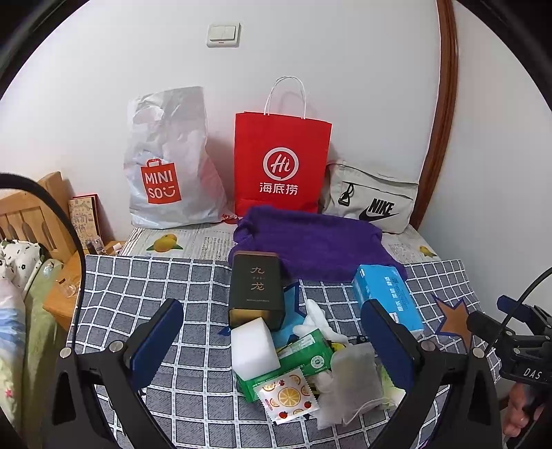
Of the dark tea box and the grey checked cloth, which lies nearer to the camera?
The grey checked cloth
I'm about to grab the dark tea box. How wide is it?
7.7 cm
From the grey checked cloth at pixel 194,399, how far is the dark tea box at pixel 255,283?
19.3 cm
